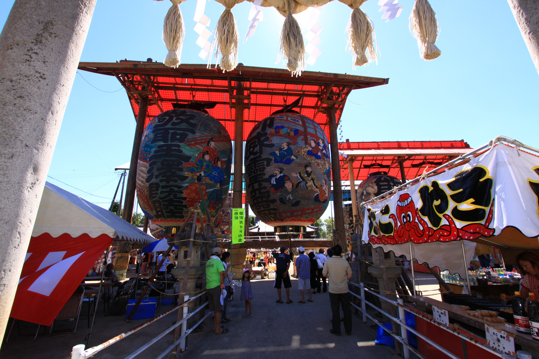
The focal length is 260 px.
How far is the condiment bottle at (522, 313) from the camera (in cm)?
205.1
